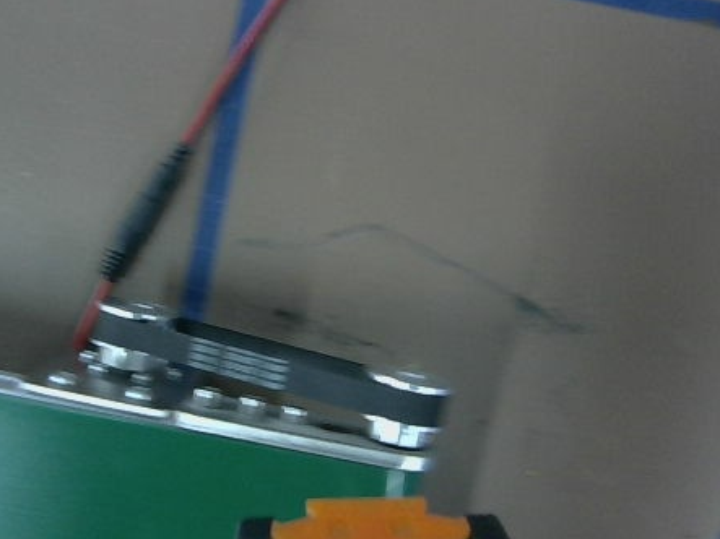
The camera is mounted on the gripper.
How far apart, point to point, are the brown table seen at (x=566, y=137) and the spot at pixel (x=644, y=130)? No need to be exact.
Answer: approx 3 cm
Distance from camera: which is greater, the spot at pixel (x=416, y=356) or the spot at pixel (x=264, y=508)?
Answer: The spot at pixel (x=416, y=356) is farther.
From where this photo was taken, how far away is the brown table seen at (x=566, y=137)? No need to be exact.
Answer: Looks like 30 cm.
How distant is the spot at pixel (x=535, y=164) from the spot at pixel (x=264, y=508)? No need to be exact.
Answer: The distance is about 17 cm.
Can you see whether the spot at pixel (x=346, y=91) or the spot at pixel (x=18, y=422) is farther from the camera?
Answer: The spot at pixel (x=346, y=91), it's more distant.
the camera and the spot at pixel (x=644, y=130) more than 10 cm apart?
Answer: Yes.
